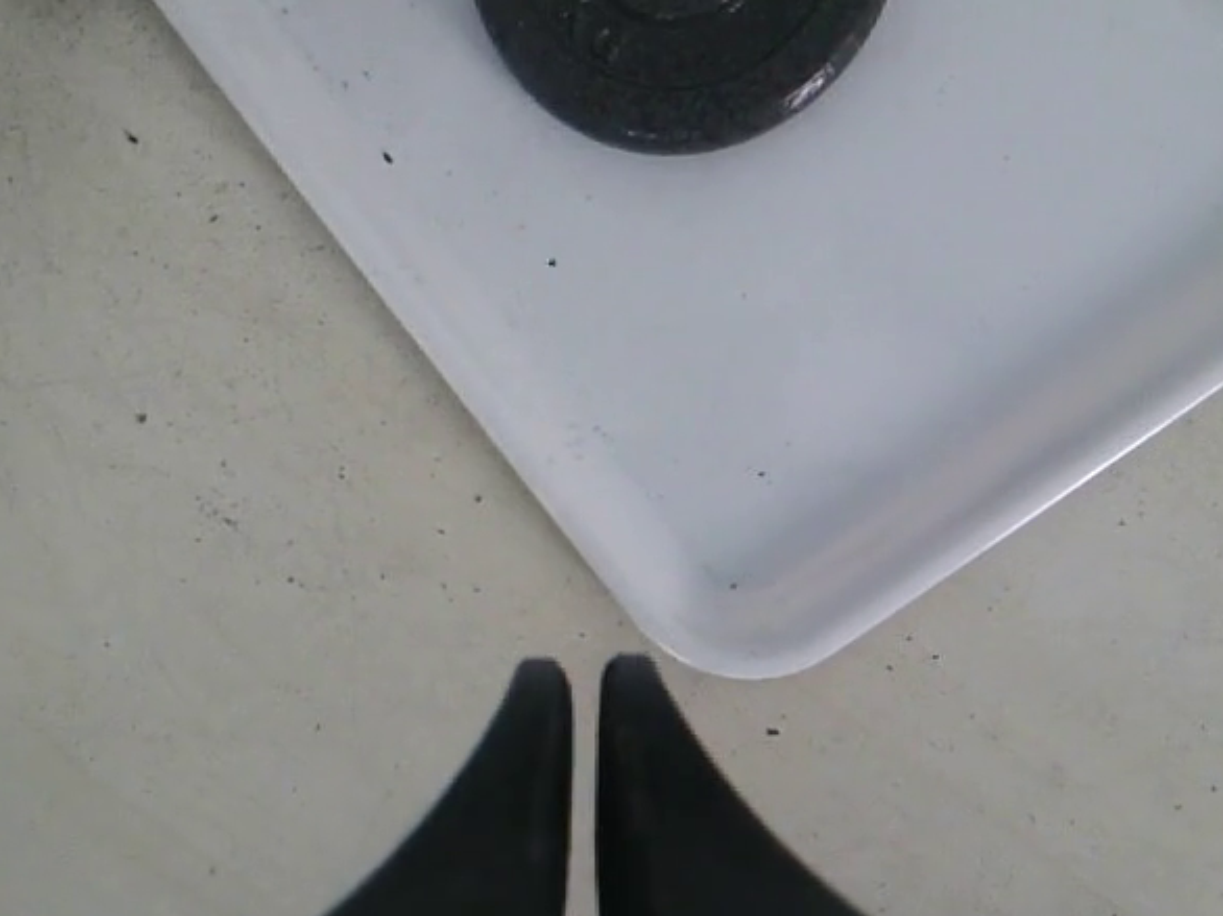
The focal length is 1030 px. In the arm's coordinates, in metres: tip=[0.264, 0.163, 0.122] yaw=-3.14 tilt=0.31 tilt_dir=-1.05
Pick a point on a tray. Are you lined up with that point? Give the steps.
Tray: at (787, 370)
Where the gripper would land: (663, 547)
Offset right in the picture ≈ 0.027 m
Offset up in the picture ≈ 0.043 m
Picture right, in the arm's axes = (cos(yaw), sin(yaw)) = (cos(-3.14), sin(-3.14)) = (-1.000, -0.002)
Picture up, in the arm's axes = (-sin(yaw), cos(yaw)) = (0.002, -1.000)
Move = offset right × picture right + offset up × picture up = 0.027 × (-1.000, -0.002) + 0.043 × (0.002, -1.000) = (-0.027, -0.043) m
Target = tip + move = (0.264, 0.163) + (-0.027, -0.043) = (0.237, 0.120) m
Distance to move = √((-0.027)² + (-0.043)²) = 0.051 m
Lined up (within 0.02 m)? 0.051 ≥ 0.02, so no
